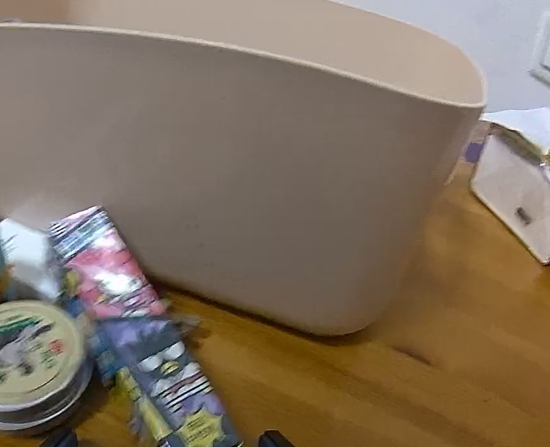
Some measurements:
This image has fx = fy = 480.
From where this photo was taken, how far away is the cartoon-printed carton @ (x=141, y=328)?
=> ~15.5 cm
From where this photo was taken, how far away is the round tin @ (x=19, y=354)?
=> ~14.8 cm
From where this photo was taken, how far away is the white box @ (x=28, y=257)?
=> ~20.0 cm
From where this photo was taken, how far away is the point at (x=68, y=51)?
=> ~14.9 cm
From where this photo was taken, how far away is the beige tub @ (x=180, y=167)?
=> ~16.9 cm
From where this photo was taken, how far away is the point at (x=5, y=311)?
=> ~16.3 cm
